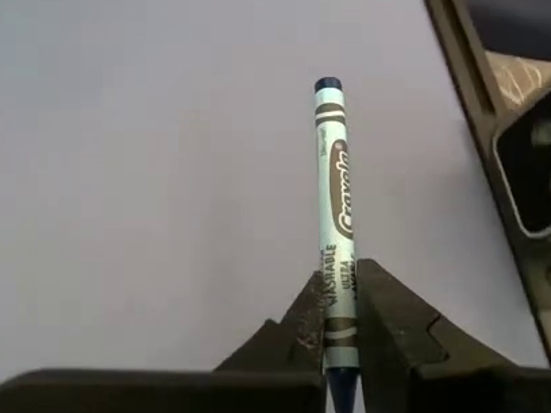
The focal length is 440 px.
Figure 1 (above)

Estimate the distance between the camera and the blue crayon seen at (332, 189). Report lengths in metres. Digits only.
0.101
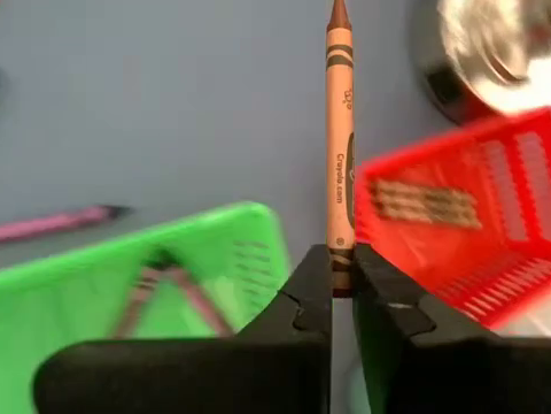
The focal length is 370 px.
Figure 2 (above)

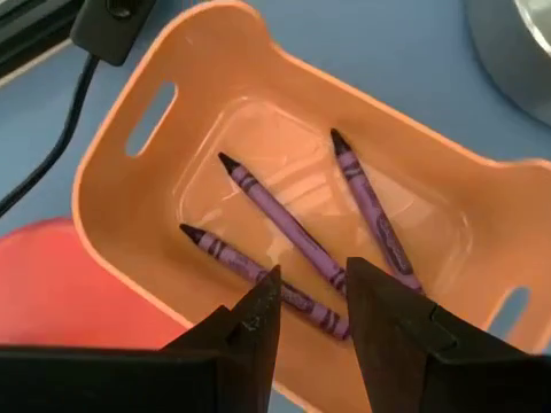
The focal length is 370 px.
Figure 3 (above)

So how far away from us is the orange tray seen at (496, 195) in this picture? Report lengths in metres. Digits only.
0.137
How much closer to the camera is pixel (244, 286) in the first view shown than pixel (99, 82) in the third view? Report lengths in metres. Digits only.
0.060
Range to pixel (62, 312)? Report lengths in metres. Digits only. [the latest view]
0.162
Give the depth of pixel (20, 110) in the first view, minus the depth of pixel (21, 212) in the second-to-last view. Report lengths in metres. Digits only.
-0.035
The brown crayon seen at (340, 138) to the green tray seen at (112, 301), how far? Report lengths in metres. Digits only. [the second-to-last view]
0.153
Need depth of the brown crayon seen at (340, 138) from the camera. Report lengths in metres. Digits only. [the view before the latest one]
0.105
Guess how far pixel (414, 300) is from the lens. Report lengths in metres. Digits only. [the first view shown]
0.081
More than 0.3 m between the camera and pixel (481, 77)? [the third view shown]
no
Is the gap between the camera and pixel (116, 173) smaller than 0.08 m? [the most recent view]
no
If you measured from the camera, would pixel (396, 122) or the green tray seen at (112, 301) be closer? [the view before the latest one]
green tray seen at (112, 301)
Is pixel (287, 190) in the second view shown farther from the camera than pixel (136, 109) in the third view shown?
yes
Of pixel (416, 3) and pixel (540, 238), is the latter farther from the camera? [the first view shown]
no
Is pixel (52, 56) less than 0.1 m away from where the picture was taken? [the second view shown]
no
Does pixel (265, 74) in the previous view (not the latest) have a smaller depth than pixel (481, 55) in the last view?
no
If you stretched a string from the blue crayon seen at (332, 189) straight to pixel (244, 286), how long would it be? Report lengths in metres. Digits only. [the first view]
0.051
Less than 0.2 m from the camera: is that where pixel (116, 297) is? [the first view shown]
yes
